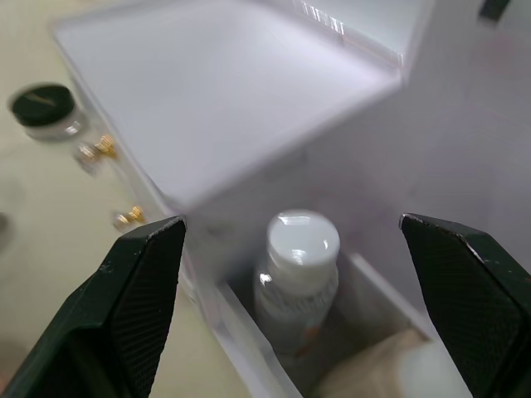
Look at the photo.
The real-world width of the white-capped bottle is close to 0.031 m.
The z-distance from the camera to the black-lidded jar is 0.288 m.
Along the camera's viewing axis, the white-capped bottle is 0.105 m out.
